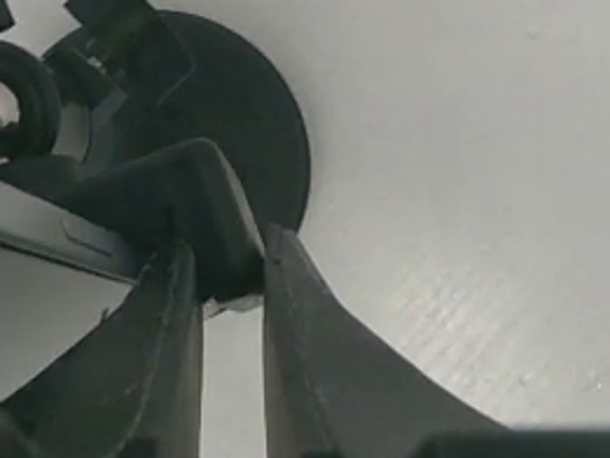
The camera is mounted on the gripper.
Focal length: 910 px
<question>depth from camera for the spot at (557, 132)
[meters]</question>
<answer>0.324 m</answer>
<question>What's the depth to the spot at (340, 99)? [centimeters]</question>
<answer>32.5 cm</answer>
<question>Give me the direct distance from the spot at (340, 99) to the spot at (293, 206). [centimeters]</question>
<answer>4.3 cm</answer>
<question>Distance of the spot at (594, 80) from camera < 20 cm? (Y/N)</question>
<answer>N</answer>
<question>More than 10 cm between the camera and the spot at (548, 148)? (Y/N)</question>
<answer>Y</answer>
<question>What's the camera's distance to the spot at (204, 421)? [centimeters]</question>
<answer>32.7 cm</answer>
